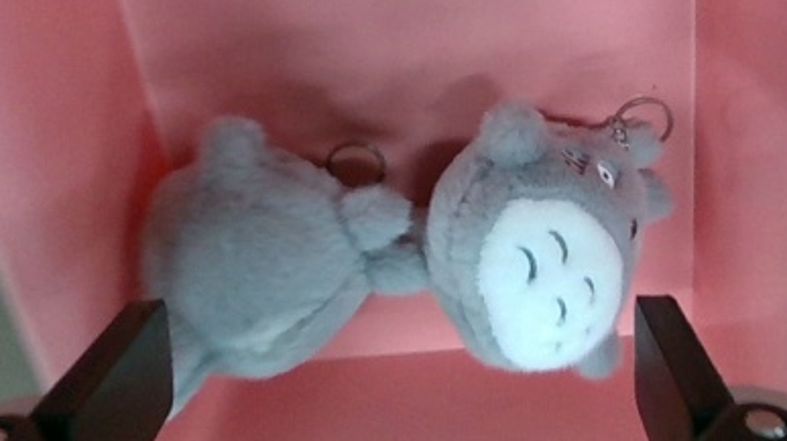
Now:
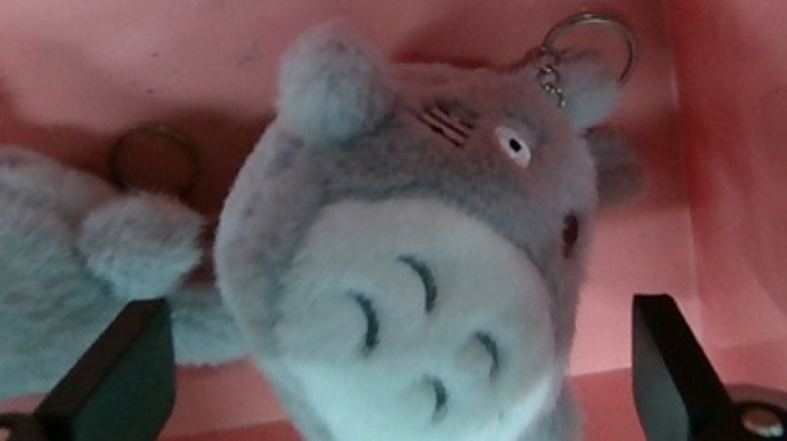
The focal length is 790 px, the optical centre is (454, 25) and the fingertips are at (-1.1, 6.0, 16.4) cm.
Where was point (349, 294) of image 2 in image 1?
[522, 250]
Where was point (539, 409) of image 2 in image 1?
[605, 332]
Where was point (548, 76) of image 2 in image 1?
[619, 134]
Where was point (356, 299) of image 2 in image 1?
[525, 253]
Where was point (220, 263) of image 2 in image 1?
[432, 229]
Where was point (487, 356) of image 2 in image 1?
[589, 292]
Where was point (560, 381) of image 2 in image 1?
[617, 319]
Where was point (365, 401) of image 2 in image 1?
[522, 310]
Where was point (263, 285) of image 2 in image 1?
[473, 241]
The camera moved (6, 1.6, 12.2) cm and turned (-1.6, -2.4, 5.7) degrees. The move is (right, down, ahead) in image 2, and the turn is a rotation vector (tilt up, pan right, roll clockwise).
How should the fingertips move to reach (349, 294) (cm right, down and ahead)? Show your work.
In image 1: (522, 250)
Lens distortion: small
Without the rotation = (522, 250) rotated by (1.6, 2.4, -5.7) degrees = (576, 218)
Parallax in x = 576 - 349 = 227 px
Pixels from centre = 576 - 454 = 122 px
Depth = (focal length · move right - pixels from centre · move ahead) / parallax = (790 · 6 - 122 · 12.2) / 227 = (4740 - 1488.4) / 227 = 3251.6 / 227 = 14.3 cm
Right of the camera = (x - centre x) · depth / focal length = (349 - 454) · 14.3 / 790 = -1.9 cm
Down from the camera = (y - centre y) · depth / focal length = (294 - 25) · 14.3 / 790 = 4.9 cm
From the fingertips = (right, down, depth) - fingertips = (-1.9, 4.9, 14.3) - (-1.1, 6.0, 16.4) = (-0.8, -1.1, -2.1) cm
Between the fingers? maybe
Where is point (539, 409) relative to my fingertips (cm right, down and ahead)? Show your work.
In image 1: (605, 332)
Lens distortion: small
Without the rotation = (605, 332) rotated by (1.6, 2.4, -5.7) degrees = (667, 292)
Parallax in x = 667 - 539 = 128 px
Pixels from centre = 667 - 454 = 213 px
Depth = (focal length · move right - pixels from centre · move ahead) / parallax = (790 · 6 - 213 · 12.2) / 128 = (4740 - 2598.6) / 128 = 2141.4 / 128 = 16.7 cm
Right of the camera = (x - centre x) · depth / focal length = (539 - 454) · 16.7 / 790 = 1.8 cm
Down from the camera = (y - centre y) · depth / focal length = (409 - 25) · 16.7 / 790 = 8.1 cm
From the fingertips = (right, down, depth) - fingertips = (1.8, 8.1, 16.7) - (-1.1, 6.0, 16.4) = (2.9, 2.1, 0.3) cm
Between the fingers? no
